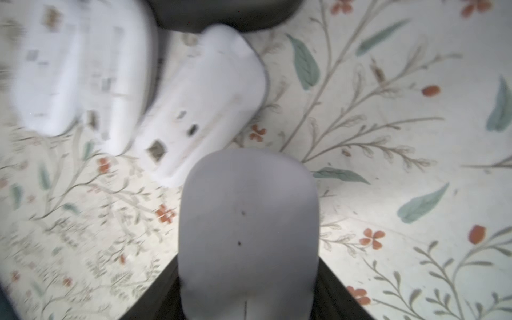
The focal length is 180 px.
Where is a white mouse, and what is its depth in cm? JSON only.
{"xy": [214, 95], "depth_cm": 10.8}
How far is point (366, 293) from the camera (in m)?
0.131
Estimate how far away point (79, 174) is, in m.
0.190
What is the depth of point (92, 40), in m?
0.123
